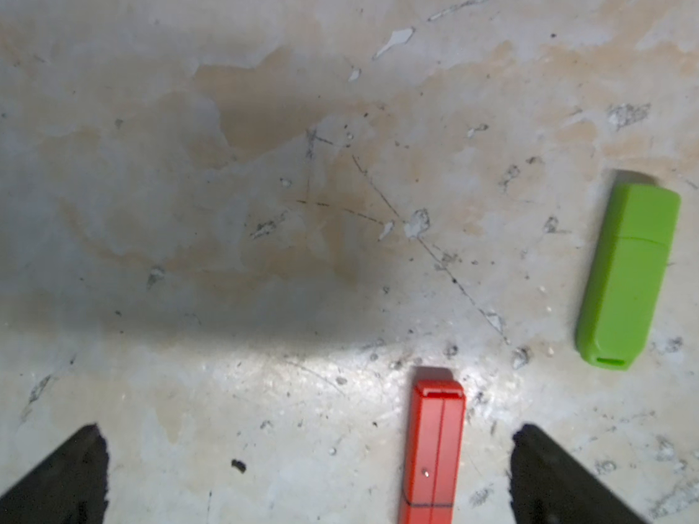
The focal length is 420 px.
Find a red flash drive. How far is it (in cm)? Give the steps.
Position in the image: (436, 397)
Edges: (405, 462), (458, 468)
Apparent size = √((458 - 405)² + (468 - 462)²) = 53 px
Actual size ≈ 1.8 cm
Distance from the camera = focal length × actual size / apparent size = 420 × 1.8 / 53 = 14.3 cm
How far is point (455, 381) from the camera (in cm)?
14.3
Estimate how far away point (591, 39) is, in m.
0.134
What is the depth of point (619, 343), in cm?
13.7
